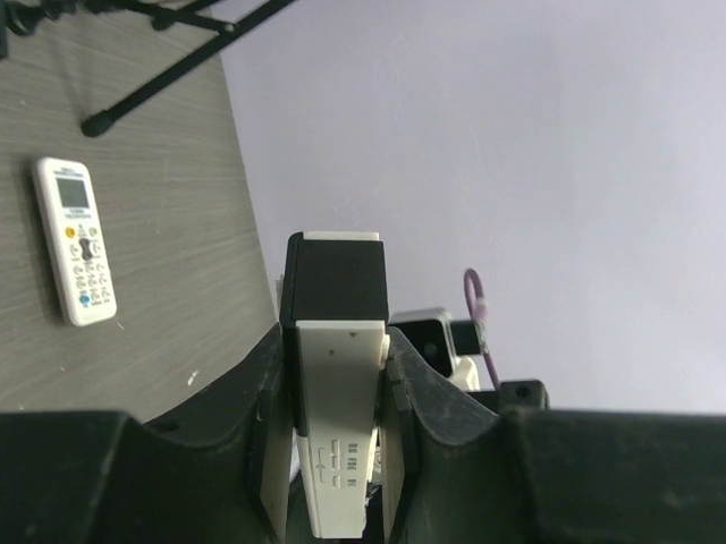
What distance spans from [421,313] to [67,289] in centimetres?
26.6

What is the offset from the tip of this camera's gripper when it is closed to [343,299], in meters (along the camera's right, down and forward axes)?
(0.005, -0.013, -0.043)

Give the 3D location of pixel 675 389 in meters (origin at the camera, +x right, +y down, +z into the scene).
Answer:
(0.496, 0.187, 0.793)

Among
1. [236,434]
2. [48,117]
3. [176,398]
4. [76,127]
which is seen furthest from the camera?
[176,398]

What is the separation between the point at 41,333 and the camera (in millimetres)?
354

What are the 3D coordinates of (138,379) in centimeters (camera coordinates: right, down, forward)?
(-21.4, 10.2, 45.7)

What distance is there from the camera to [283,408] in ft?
0.35

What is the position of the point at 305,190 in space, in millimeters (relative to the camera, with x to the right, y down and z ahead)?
(-95, -134, 809)

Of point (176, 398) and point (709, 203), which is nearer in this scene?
point (176, 398)

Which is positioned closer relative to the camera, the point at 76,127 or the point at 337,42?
the point at 76,127

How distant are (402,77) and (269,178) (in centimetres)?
26.6

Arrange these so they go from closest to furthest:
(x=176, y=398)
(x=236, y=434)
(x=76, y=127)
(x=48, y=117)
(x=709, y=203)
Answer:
1. (x=236, y=434)
2. (x=48, y=117)
3. (x=76, y=127)
4. (x=176, y=398)
5. (x=709, y=203)

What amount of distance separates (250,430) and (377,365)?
43 mm

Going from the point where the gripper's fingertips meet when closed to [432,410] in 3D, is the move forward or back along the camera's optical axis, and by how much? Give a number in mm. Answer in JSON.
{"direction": "back", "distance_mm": 67}

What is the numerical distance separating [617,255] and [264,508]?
0.80 metres

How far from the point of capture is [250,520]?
2.79 inches

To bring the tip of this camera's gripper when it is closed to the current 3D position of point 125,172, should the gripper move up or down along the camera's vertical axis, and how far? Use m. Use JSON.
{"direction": "up", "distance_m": 0.119}

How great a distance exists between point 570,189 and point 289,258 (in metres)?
0.74

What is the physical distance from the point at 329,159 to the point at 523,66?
0.32 metres

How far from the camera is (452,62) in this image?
0.75 m

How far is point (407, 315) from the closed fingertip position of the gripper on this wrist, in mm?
184

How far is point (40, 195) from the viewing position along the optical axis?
35.6cm

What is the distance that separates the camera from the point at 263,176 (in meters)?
0.81

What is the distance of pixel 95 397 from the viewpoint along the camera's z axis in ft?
1.30

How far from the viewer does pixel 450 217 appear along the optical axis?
791 millimetres

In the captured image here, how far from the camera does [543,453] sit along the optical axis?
3.4 centimetres
